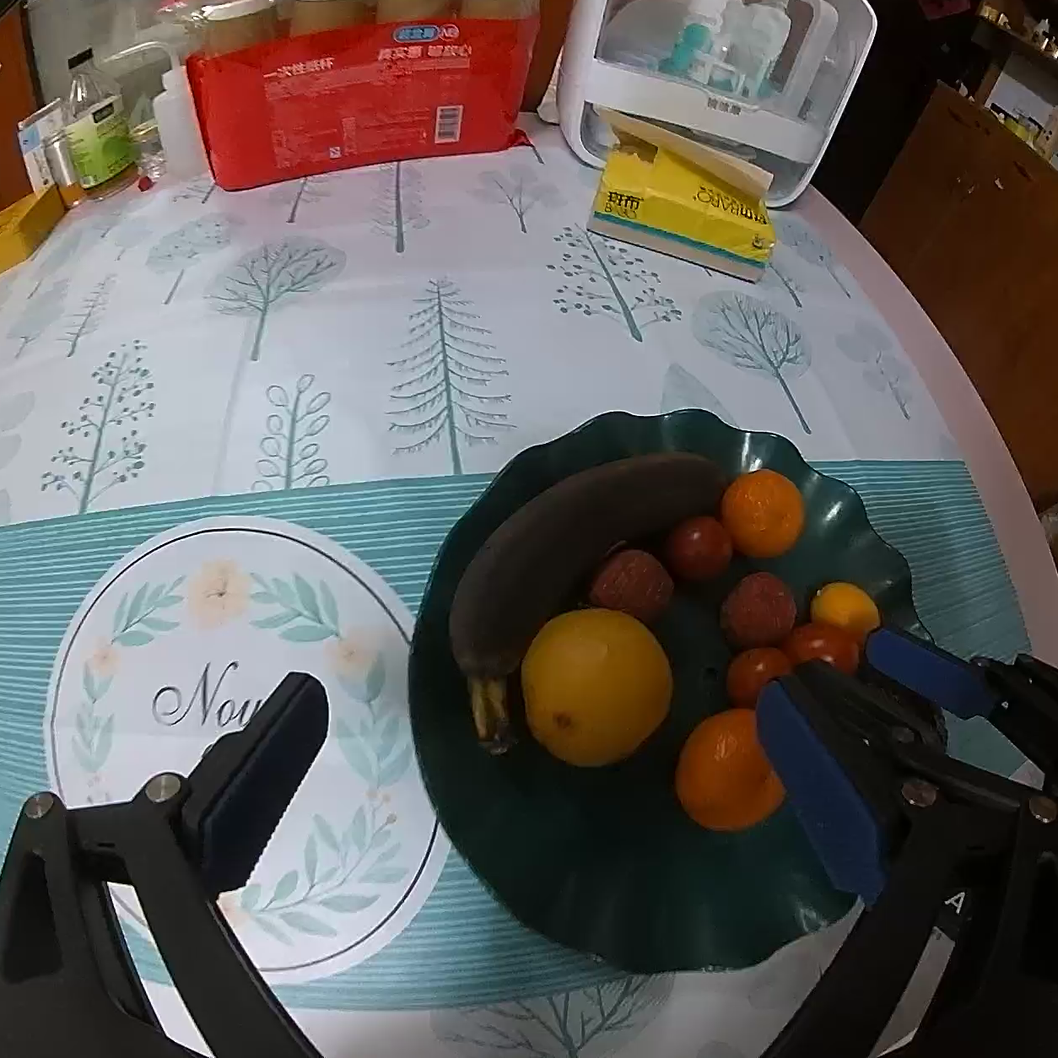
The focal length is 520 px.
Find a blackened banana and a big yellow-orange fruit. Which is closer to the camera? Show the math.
Blackened banana: at (531, 564), depth ≈ 18.0 cm
Big yellow-orange fruit: at (592, 671), depth ≈ 15.3 cm
Comparison: 15.3 < 18.0
Answer: big yellow-orange fruit
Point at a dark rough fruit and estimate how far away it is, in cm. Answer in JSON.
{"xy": [757, 610], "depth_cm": 19.2}
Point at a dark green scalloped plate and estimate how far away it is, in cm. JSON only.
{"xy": [597, 858], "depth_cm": 16.1}
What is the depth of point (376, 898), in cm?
15.2
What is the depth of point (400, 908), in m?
0.152
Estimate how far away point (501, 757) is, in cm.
16.6
